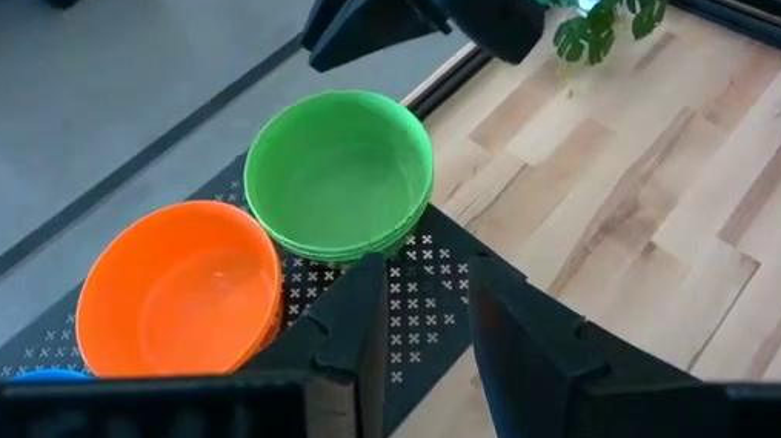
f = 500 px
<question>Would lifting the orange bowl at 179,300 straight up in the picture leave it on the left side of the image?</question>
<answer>Yes</answer>
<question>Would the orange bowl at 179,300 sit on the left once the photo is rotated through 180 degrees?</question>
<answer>No</answer>
